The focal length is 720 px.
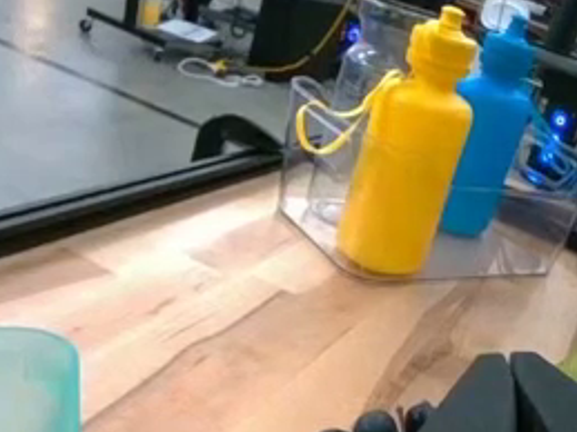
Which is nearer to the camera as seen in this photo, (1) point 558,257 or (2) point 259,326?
(2) point 259,326

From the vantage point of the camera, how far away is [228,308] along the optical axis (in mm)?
445

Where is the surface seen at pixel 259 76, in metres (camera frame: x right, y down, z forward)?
(-0.138, -0.767, 4.171)

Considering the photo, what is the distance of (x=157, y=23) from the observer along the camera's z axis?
4.148 meters

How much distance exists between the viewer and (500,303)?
0.534 meters

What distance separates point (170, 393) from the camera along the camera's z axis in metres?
0.363

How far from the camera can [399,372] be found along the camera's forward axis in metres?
0.418

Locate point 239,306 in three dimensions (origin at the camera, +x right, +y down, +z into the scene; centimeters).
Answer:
(-2.7, 5.5, 45.0)

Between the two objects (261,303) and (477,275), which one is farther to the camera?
(477,275)

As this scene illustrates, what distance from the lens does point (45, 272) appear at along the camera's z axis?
0.441 metres

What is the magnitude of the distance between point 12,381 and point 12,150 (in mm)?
2540

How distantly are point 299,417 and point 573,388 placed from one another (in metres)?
0.289

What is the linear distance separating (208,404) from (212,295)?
107mm

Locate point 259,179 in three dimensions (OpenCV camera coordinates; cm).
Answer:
(-2.2, -3.1, 65.2)

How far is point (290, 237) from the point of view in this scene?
22.03 inches

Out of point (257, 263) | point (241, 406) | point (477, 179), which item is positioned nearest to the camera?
point (241, 406)

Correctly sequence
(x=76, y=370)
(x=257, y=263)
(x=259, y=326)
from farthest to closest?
(x=257, y=263) > (x=259, y=326) > (x=76, y=370)

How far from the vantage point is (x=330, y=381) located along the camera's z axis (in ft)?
1.296

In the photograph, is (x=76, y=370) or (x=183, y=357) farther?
(x=183, y=357)

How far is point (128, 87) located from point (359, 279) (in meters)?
3.104

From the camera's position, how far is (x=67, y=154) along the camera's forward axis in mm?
2734

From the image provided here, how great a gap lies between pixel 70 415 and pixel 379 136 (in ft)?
0.966

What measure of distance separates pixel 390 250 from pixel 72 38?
12.219ft
